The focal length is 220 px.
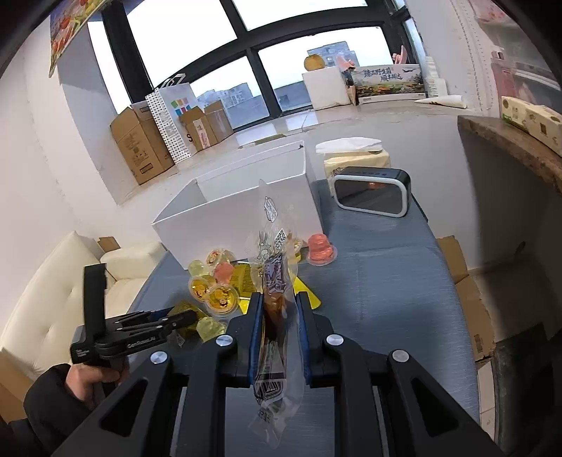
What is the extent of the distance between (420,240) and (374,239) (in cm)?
7.2

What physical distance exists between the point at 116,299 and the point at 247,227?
41.34 inches

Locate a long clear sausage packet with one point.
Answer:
(276, 291)

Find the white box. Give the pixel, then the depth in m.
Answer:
[210, 225], 0.328 m

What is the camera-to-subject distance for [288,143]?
0.54m

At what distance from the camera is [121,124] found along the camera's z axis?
0.72 m

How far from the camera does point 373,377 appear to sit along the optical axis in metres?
0.06

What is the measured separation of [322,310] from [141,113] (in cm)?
106.0

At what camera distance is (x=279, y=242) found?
0.13 meters

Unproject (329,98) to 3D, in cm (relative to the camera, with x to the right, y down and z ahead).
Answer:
(21.7, -59.0, 72.4)

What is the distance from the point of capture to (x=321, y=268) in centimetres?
29.6

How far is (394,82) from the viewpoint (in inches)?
21.93

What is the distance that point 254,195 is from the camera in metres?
0.29

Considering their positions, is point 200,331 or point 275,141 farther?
point 275,141

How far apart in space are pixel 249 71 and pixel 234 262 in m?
1.03

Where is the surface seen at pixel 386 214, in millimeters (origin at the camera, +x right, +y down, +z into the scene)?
(182, -47, 325)

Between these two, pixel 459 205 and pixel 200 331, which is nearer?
pixel 200 331

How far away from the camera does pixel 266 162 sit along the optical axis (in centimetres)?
45.7
